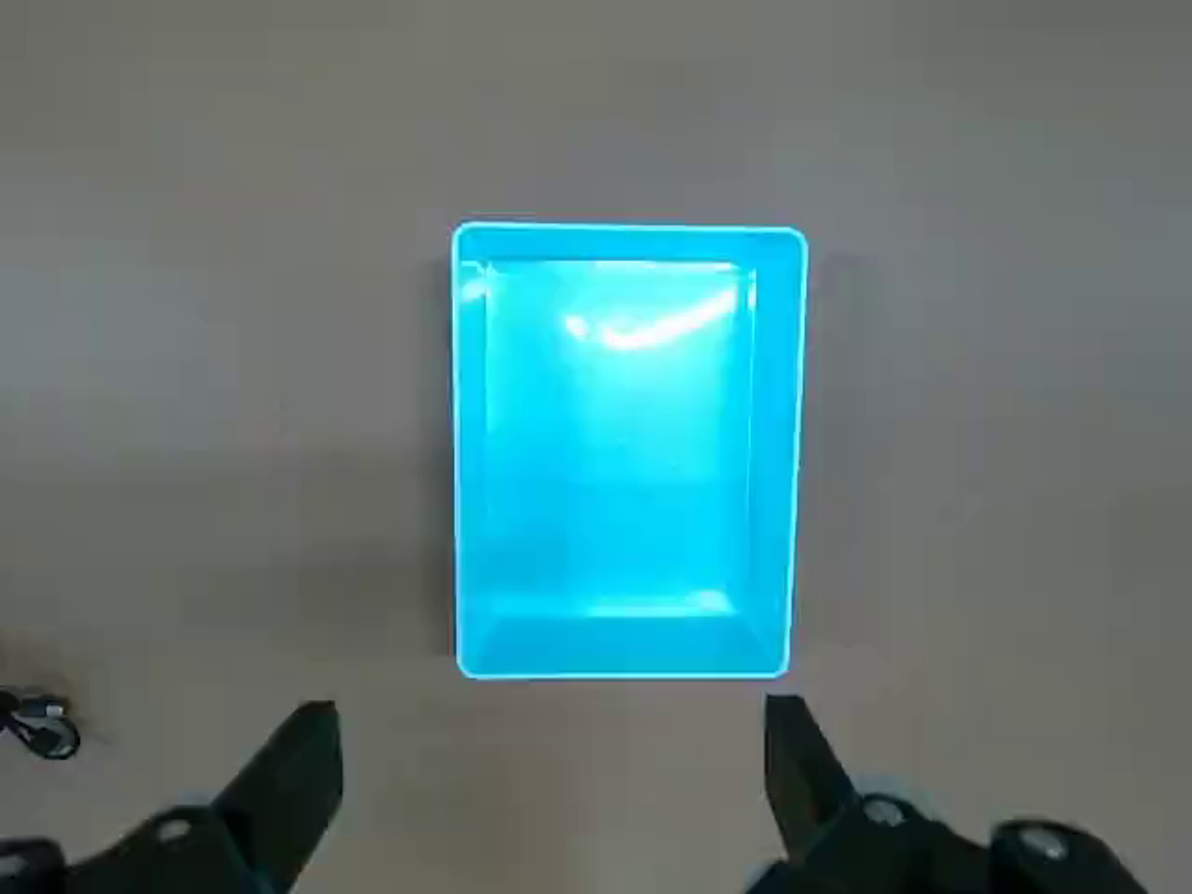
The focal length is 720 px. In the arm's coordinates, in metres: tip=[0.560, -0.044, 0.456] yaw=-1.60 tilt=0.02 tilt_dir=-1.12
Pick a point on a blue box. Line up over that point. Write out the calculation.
Blue box: pixel (624, 449)
Going straight down, the gripper lands at: (578, 459)
Gap right in the picture ≈ 0.039 m
Gap up in the picture ≈ 0.008 m
Picture right, in the arm's axes = (cos(yaw), sin(yaw)) = (cos(-1.60), sin(-1.60)) = (-0.029, -1.000)
Picture up, in the arm's axes = (-sin(yaw), cos(yaw)) = (1.000, -0.029)
Move = gap right · picture right + gap up · picture up = 0.039 · (-0.029, -1.000) + 0.008 · (1.000, -0.029) = (0.007, -0.039) m
Goal = tip + move = (0.560, -0.044) + (0.007, -0.039) = (0.567, -0.083) m
Length of the move = √(0.007² + (-0.039)²) = 0.040 m
Lined up to begin with (within 0.02 m)? 0.040 ≥ 0.02, so no
